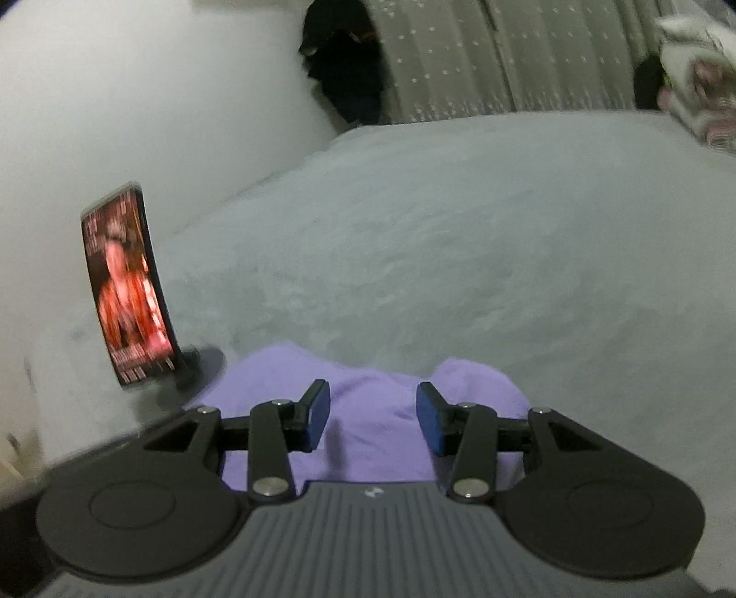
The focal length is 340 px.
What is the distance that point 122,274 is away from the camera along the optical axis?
277mm

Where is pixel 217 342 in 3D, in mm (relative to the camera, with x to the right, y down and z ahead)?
(-185, 43, 382)

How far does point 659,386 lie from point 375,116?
237.0 cm

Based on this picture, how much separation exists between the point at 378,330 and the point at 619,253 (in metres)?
0.265

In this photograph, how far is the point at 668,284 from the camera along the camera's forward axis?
0.753 ft

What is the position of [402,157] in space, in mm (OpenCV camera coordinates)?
(85, -417, 907)

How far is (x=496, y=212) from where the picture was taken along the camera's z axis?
1.460 ft

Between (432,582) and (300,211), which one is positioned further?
(300,211)

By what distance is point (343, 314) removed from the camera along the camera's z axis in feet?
1.141

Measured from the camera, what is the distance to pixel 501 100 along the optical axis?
5.582 feet

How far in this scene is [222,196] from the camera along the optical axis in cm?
154.3

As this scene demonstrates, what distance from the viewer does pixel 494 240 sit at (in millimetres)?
383

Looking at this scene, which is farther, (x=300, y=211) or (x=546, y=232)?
(x=300, y=211)

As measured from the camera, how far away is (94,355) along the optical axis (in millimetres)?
474

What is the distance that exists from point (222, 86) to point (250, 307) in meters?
1.590

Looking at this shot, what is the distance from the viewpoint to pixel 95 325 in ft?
1.913

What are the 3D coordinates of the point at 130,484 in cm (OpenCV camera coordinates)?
(-4.5, 3.3, 4.6)

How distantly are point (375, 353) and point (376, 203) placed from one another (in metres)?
0.402

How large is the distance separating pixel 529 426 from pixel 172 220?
5.302ft

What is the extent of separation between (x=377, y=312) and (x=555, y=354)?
0.564 ft

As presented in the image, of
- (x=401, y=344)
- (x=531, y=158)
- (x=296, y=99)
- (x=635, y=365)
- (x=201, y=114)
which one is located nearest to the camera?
(x=635, y=365)

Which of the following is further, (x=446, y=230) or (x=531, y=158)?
(x=531, y=158)

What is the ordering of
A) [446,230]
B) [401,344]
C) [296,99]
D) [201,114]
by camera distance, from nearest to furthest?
[401,344]
[446,230]
[201,114]
[296,99]
